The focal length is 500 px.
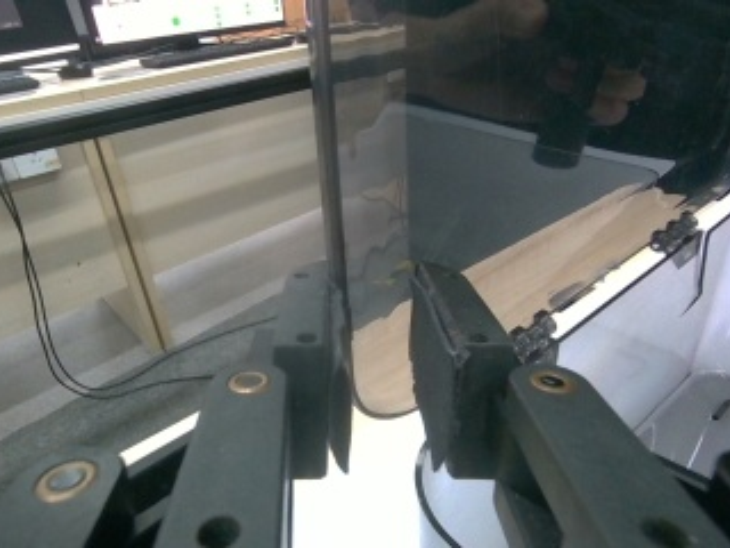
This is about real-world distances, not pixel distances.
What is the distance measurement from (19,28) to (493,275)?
4.919ft

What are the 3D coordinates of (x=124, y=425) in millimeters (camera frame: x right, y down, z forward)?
(-596, 376, 1177)

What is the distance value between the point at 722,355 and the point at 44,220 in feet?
3.934

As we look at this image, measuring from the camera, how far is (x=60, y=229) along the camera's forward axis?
1078mm

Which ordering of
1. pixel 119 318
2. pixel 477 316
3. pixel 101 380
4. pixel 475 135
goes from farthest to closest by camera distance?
pixel 119 318 → pixel 101 380 → pixel 475 135 → pixel 477 316

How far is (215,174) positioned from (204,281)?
1.703 feet

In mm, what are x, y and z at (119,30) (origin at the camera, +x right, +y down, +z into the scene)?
(-672, -667, 1301)

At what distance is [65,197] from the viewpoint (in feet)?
3.494

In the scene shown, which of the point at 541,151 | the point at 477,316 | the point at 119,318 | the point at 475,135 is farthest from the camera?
the point at 119,318

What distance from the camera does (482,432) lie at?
79mm

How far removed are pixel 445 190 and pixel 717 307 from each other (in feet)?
0.664

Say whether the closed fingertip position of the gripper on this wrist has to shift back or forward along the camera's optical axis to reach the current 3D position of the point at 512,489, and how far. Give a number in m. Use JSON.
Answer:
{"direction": "back", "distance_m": 0.039}

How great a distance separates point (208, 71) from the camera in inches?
46.03

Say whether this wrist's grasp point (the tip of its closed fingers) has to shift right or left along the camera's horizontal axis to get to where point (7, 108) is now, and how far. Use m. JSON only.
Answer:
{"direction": "left", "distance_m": 0.687}

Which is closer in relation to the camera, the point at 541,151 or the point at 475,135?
the point at 475,135

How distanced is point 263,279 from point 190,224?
44.4 cm

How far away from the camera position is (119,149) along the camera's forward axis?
1131mm

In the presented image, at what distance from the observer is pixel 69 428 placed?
3.859ft

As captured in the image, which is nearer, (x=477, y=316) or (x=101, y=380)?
(x=477, y=316)

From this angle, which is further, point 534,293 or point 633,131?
point 633,131

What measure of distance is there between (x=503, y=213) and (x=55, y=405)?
4.712ft

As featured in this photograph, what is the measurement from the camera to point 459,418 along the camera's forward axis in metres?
0.078

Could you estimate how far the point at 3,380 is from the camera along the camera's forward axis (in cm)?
132.0

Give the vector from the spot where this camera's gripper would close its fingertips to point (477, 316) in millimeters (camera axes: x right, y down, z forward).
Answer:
(19, 0, -28)

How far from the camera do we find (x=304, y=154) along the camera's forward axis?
58.42 inches

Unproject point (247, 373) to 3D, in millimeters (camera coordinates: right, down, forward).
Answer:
(-17, 15, 72)

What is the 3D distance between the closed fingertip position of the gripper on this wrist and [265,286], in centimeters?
161.3
